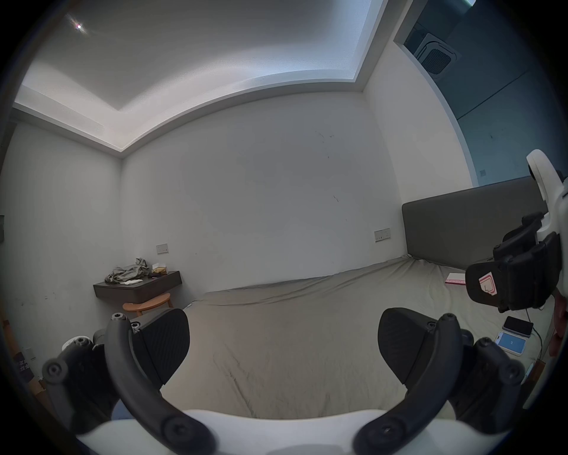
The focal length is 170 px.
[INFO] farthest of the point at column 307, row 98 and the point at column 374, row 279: point at column 307, row 98
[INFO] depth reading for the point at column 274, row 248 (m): 1.44
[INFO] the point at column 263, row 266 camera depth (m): 1.44
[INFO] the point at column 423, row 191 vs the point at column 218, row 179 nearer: point at column 423, row 191
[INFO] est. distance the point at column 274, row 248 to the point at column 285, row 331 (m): 0.81
